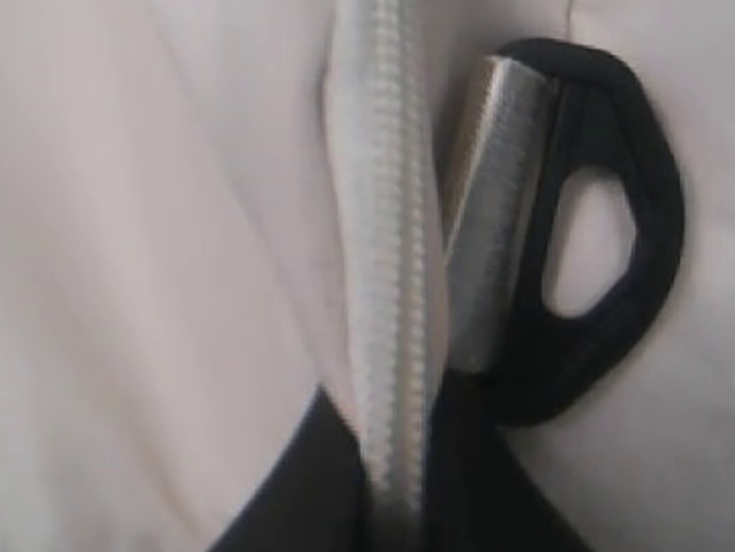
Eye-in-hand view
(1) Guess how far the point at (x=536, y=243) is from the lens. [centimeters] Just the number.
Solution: 13.3
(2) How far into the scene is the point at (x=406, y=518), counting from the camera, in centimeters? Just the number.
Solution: 9.8
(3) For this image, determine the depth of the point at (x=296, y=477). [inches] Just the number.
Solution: 3.6
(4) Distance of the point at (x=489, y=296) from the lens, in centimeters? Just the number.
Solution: 13.1
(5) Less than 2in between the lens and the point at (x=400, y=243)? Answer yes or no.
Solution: no
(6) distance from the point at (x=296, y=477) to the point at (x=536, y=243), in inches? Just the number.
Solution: 2.2
